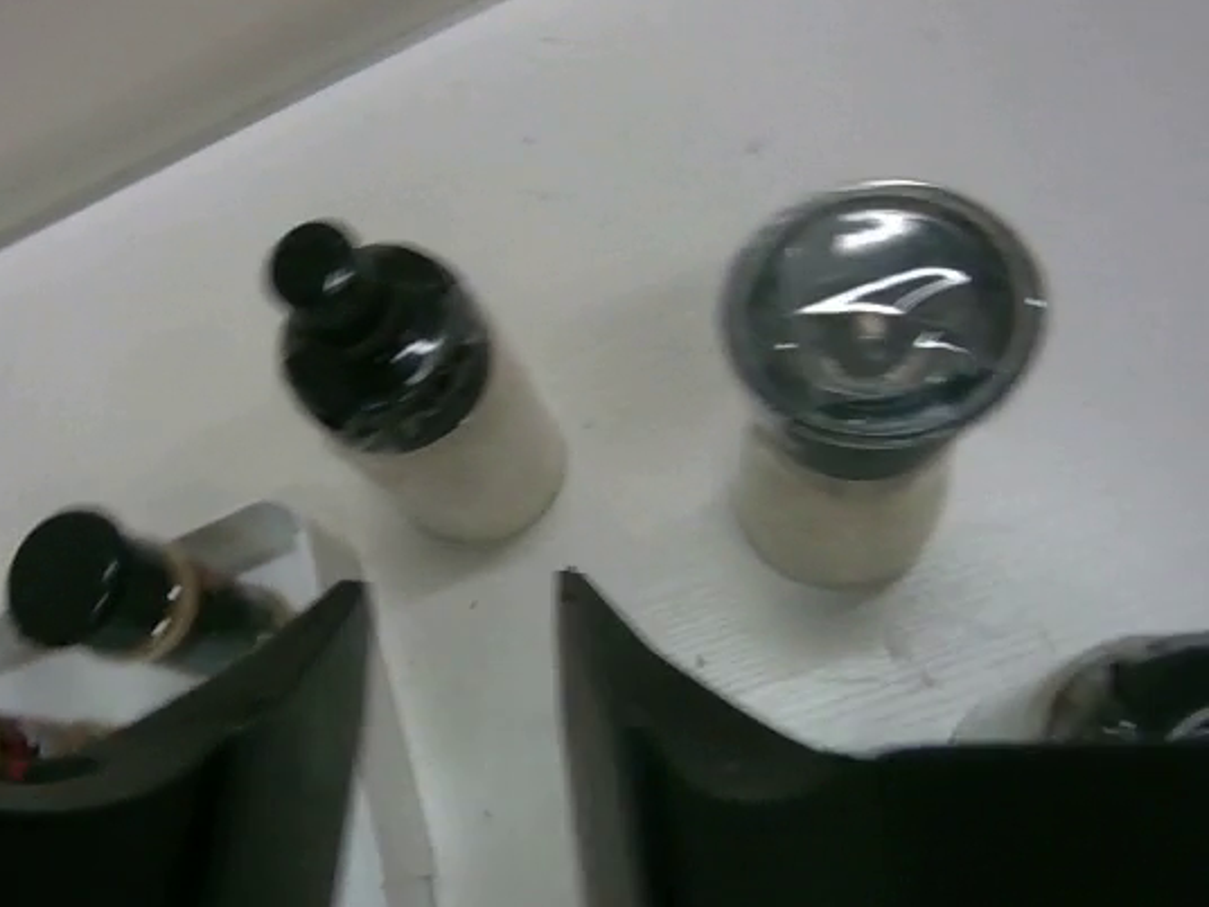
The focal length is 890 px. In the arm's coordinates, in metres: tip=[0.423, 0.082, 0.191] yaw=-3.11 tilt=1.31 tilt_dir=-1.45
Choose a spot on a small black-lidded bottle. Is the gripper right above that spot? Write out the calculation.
Small black-lidded bottle: at (98, 587)
Where the gripper would land: (636, 734)
Gap right in the image ≈ -0.125 m
Gap up in the image ≈ 0.030 m
Image right, in the arm's axes = (cos(yaw), sin(yaw)) = (cos(-3.11), sin(-3.11)) = (-1.000, -0.032)
Image up, in the arm's axes = (-sin(yaw), cos(yaw)) = (0.032, -1.000)
Move = gap right · image right + gap up · image up = -0.125 · (-1.000, -0.032) + 0.030 · (0.032, -1.000) = (0.126, -0.026) m
Target = tip + move = (0.423, 0.082) + (0.126, -0.026) = (0.549, 0.056) m
Distance to move = √(0.126² + (-0.026)²) = 0.129 m
Lined up (within 0.02 m)? 0.129 ≥ 0.02, so no
